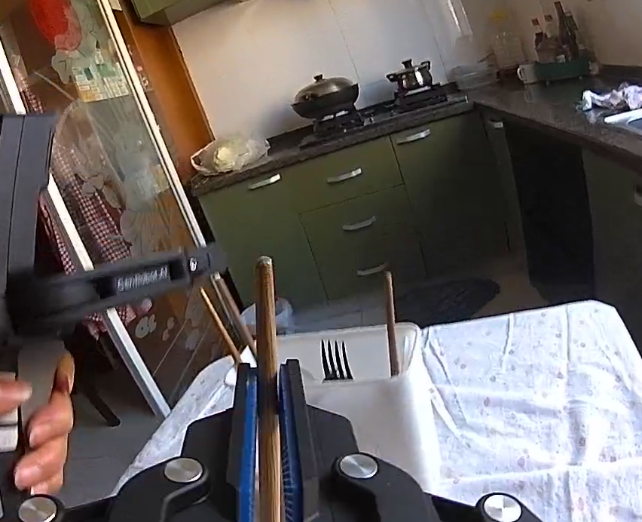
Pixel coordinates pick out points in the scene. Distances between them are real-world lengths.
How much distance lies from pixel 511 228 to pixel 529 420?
163.3 centimetres

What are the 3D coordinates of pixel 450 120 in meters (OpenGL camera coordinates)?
(0.544, 0.571, -1.801)

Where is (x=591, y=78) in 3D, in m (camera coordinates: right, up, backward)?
(1.070, 0.694, -1.484)

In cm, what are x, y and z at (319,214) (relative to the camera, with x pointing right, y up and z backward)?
(-0.7, 19.9, -199.5)

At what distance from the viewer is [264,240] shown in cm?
205.3

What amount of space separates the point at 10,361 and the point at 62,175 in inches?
47.16

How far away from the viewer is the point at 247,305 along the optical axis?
2.185 meters

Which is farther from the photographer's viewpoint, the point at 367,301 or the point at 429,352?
the point at 367,301

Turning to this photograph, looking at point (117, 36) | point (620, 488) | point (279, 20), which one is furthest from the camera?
point (279, 20)

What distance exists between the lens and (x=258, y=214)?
6.574ft

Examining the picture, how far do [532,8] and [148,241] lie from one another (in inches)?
78.62

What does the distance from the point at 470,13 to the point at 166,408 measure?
2.307m

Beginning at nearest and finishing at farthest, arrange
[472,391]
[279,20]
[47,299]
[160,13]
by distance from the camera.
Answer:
[47,299] < [472,391] < [160,13] < [279,20]

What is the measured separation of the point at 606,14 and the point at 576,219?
912 mm

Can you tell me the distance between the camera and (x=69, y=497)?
1.448 m

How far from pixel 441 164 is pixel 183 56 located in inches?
57.66

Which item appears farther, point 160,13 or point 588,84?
point 160,13

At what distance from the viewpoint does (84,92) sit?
136.2 cm

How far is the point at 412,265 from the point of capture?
2.079m

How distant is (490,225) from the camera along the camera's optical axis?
198.0cm

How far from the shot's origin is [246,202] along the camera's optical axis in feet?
6.504

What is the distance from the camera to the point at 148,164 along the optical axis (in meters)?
1.711

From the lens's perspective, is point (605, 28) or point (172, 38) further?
point (172, 38)
